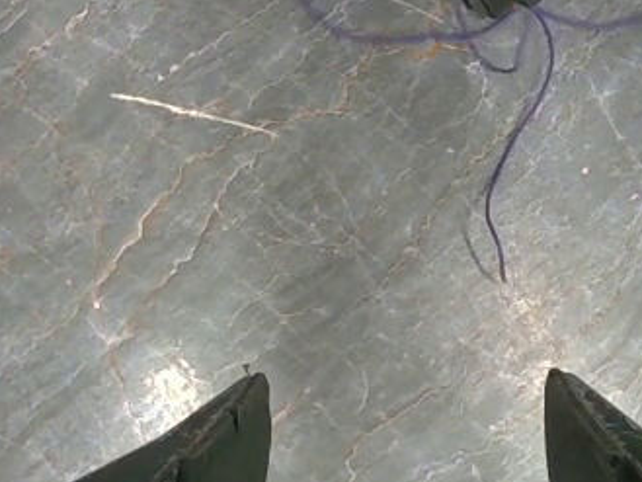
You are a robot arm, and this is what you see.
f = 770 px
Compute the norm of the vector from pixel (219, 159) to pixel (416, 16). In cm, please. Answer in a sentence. As the crow flies, pixel (219, 159) to pixel (416, 16) is 10.7 cm.
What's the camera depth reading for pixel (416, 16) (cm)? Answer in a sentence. The image puts pixel (416, 16) at a depth of 34.1 cm.
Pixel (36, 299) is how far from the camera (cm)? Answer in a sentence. From where the picture was taken, pixel (36, 299) is about 32.6 cm away.
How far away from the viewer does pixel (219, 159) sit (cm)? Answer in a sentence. The z-distance from the camera to pixel (219, 159) is 33.3 cm.
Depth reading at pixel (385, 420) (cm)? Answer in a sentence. Pixel (385, 420) is at a depth of 32.6 cm.
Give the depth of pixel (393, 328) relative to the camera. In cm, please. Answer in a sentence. The depth of pixel (393, 328) is 33.0 cm.
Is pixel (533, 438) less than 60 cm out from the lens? yes
